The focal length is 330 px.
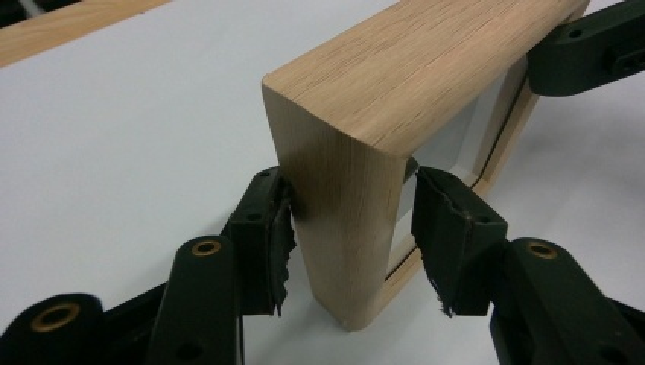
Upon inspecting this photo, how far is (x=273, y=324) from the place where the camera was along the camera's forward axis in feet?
0.506

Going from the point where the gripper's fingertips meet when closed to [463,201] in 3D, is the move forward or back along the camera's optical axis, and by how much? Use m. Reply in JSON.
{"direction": "back", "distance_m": 0.034}

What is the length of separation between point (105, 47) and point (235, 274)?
280 mm

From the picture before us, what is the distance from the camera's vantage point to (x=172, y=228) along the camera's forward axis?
0.180 m

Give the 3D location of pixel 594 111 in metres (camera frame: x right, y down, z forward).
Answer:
(0.196, -0.051, 0.236)

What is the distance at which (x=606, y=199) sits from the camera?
0.196 meters

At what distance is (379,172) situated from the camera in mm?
66

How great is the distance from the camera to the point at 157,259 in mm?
170

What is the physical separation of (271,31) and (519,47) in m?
0.238

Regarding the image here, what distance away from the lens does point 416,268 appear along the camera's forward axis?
16.6cm

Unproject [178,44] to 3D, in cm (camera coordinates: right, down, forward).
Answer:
(-11.6, -11.2, 26.5)

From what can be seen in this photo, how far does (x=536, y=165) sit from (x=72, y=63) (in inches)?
13.35

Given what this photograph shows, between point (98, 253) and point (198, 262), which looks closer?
point (198, 262)

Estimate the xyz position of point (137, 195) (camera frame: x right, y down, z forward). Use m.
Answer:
(-0.107, 0.007, 0.190)

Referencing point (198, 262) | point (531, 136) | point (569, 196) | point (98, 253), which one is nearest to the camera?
point (198, 262)

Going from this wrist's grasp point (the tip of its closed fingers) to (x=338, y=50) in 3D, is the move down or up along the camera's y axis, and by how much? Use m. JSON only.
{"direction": "up", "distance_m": 0.033}

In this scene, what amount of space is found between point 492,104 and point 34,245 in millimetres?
229

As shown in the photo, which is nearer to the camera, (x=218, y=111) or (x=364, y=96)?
(x=364, y=96)

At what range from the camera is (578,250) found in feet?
0.585

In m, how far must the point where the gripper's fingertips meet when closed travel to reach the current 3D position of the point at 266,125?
0.126

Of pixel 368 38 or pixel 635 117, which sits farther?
pixel 635 117

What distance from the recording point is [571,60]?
0.280 feet

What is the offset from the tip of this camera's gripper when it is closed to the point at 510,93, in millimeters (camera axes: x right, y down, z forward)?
(64, -37, 18)

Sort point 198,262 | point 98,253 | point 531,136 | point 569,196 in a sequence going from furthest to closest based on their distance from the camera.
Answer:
1. point 531,136
2. point 569,196
3. point 98,253
4. point 198,262

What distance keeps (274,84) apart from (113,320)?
56 mm

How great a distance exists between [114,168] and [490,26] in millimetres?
208

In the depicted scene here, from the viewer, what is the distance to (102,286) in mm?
162
